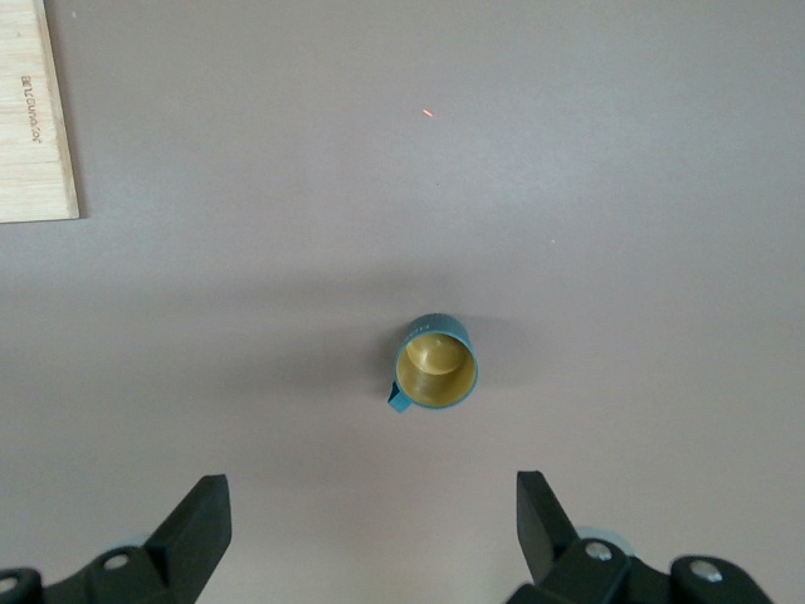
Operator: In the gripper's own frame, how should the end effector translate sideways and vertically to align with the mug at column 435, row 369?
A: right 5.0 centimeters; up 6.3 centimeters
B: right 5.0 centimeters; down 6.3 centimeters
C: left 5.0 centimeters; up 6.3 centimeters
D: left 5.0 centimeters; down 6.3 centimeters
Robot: B
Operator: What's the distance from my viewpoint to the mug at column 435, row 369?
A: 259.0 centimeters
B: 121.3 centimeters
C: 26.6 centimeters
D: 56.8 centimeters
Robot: D
